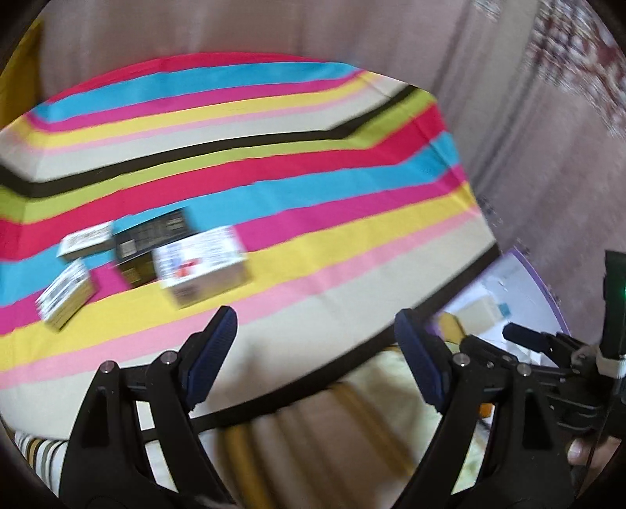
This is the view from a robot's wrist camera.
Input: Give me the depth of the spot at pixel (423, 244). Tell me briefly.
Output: 29.8 centimetres or so.
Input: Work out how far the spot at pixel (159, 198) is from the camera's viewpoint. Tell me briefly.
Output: Close to 25.4 centimetres.
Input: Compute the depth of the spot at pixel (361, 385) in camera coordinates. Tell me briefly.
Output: Roughly 15.7 centimetres from the viewpoint.
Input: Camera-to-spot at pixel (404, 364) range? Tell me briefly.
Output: Estimated at 17.4 centimetres.
